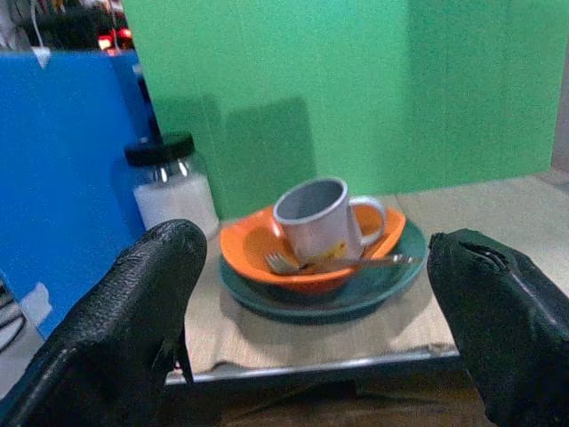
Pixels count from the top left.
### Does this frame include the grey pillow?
no

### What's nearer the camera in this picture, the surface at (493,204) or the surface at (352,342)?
the surface at (352,342)

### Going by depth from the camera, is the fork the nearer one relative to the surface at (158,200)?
yes

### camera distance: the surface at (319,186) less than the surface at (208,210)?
yes

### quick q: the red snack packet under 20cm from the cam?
no red snack packet visible

